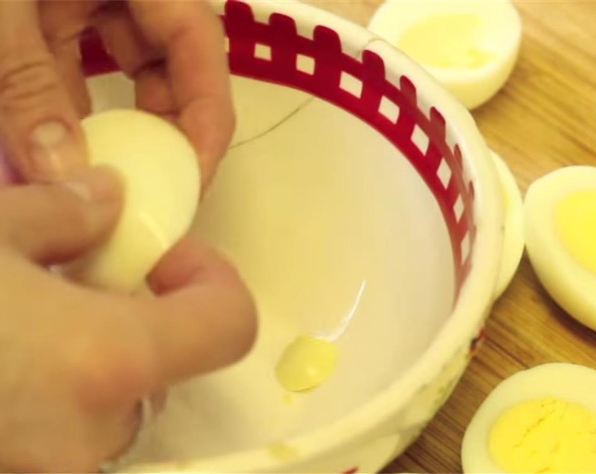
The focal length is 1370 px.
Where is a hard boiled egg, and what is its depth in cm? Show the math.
Pixel: (144, 197)
Edges: (126, 290), (151, 114)
Span in the image = sqrt((151 - 126)**2 + (290 - 114)**2) = 178 px
Actual span ~ 4.7 cm
Distance from the camera = focal length * actual span / span in the image = 1370 * 4.7 / 178 = 36.2 cm
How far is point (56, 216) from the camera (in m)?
0.324
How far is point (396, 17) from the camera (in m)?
0.509
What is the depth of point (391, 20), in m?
0.508
